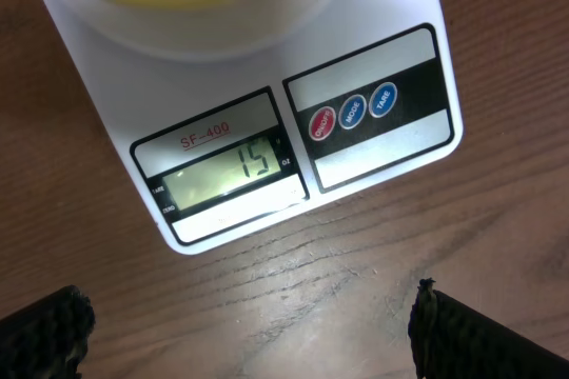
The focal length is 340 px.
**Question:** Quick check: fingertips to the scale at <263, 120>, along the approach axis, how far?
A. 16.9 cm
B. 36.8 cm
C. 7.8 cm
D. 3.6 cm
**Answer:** C. 7.8 cm

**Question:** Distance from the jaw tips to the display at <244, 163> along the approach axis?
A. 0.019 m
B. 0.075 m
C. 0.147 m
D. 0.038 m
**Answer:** B. 0.075 m

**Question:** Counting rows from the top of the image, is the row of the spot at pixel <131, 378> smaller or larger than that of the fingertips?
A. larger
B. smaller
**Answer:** A. larger

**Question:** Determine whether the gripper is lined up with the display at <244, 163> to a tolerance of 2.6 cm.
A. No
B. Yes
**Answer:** B. Yes

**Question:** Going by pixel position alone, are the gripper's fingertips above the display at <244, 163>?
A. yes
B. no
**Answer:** B. no

